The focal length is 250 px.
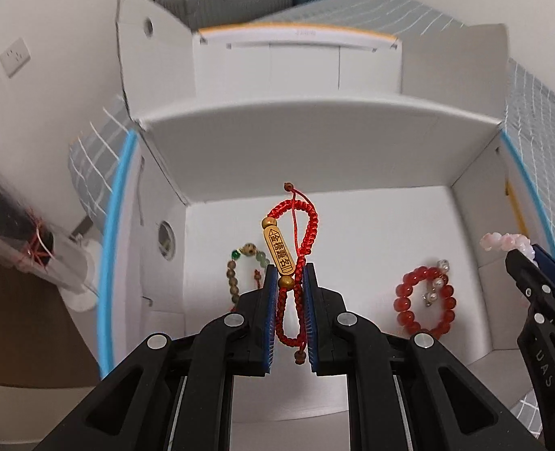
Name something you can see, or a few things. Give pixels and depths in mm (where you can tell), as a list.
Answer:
- open white box (311, 143): 190 mm
- brown-green bead bracelet (242, 269)
- red braided cord bracelet (290, 239)
- red bead bracelet (424, 301)

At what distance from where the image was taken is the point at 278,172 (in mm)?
222

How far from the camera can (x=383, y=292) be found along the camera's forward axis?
0.716 feet

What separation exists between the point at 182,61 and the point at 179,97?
61 millimetres

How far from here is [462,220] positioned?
24.7 cm

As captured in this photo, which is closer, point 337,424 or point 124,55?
point 124,55

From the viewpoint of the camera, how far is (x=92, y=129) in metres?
0.322

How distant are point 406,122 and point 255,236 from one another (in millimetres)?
172

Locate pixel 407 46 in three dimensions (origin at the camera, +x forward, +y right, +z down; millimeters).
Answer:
(294, 215, -298)

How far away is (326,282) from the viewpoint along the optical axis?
0.734 ft

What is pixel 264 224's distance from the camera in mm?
137

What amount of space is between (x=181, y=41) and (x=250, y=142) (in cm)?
20.8

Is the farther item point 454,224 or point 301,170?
point 454,224

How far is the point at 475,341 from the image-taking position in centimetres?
18.9

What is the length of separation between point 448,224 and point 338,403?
0.754ft

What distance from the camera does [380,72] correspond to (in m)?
0.332

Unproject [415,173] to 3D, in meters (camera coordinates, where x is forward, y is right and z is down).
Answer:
(0.239, 0.150, -0.056)

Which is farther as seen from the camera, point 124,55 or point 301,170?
point 301,170
